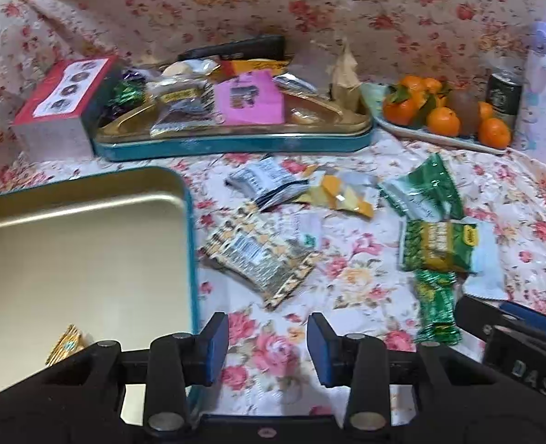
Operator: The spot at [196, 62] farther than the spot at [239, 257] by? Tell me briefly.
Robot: 0.157 m behind.
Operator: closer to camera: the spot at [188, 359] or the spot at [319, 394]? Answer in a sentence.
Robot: The spot at [188, 359] is the nearer one.
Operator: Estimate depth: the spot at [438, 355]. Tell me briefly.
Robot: Somewhere near 0.083 m.
